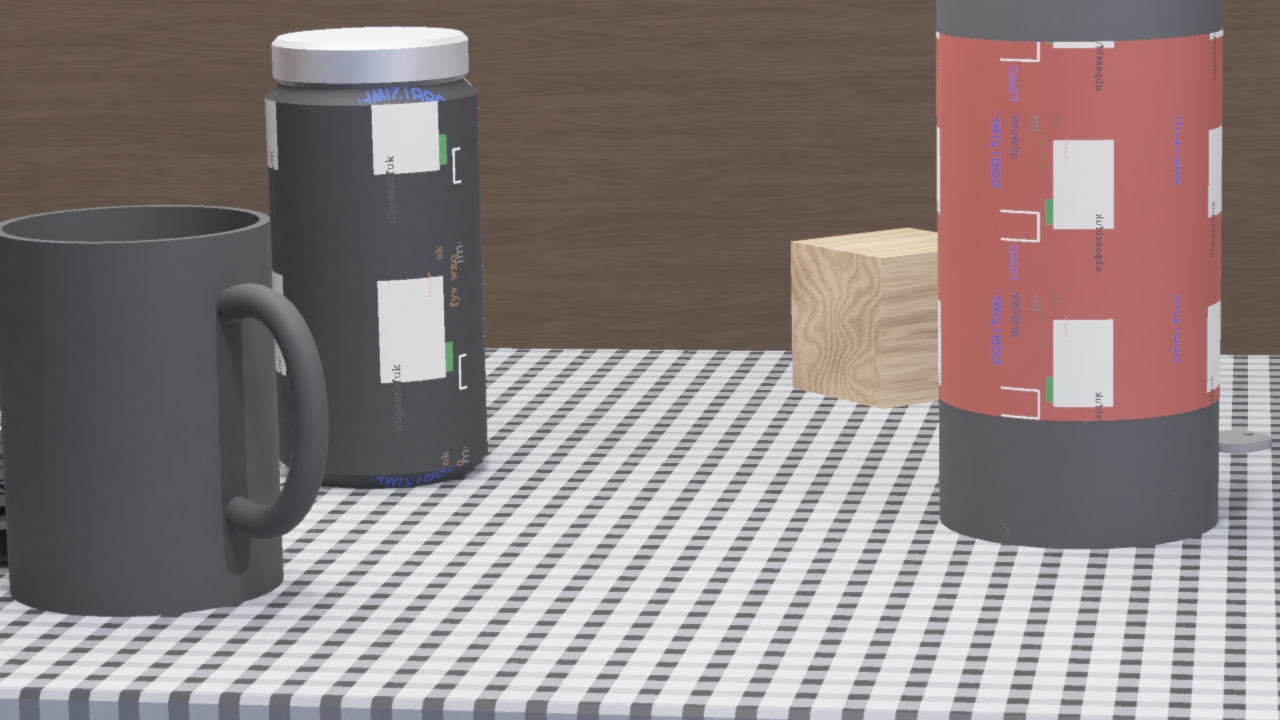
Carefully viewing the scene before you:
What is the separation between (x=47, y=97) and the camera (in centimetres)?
418.8

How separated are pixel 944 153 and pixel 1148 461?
114 millimetres

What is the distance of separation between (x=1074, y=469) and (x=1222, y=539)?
54 mm

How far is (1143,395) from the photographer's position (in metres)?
1.08

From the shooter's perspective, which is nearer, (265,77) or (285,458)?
(285,458)

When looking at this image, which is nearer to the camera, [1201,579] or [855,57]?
[1201,579]

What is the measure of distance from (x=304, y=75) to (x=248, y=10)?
303.1 centimetres

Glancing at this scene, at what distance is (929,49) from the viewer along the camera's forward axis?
13.657 ft

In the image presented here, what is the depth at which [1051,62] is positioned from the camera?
1.06m

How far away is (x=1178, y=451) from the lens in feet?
3.57

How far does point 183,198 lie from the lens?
13.802 feet

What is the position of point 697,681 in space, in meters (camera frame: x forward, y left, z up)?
(0.944, -0.015, -0.085)

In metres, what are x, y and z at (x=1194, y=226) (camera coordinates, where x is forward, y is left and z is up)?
(1.080, -0.169, 0.041)

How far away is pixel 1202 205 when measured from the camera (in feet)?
3.55

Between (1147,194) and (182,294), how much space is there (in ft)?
0.95

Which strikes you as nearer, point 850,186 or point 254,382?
point 254,382

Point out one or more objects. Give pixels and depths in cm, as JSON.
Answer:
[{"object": "block", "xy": [866, 317], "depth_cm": 131.5}]

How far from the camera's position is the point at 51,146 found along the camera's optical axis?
419.8 cm
